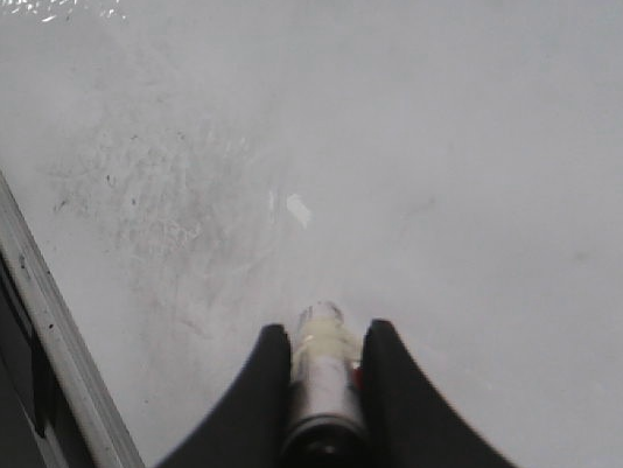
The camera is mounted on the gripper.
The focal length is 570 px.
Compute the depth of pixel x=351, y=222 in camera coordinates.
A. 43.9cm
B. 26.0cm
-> B
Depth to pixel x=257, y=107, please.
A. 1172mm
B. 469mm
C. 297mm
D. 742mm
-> C
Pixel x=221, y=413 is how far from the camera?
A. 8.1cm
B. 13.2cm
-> A
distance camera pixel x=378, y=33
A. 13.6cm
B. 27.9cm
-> B
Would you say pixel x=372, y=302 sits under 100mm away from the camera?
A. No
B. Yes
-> A
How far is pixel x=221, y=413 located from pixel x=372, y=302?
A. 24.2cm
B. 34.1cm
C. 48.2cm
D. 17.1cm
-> D
